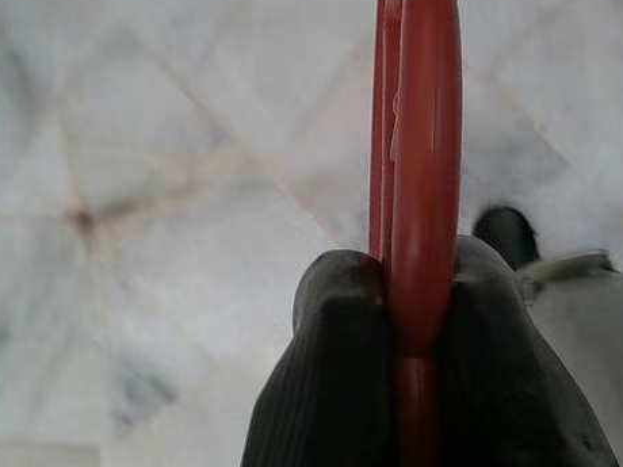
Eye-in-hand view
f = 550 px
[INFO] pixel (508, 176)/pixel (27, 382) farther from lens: pixel (27, 382)
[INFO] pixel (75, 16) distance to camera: 28 in
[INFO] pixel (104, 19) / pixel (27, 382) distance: 20 in
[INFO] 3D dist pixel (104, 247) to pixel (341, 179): 13 in
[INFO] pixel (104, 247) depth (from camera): 29 in
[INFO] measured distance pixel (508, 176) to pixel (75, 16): 23 in
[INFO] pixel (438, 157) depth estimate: 3 in
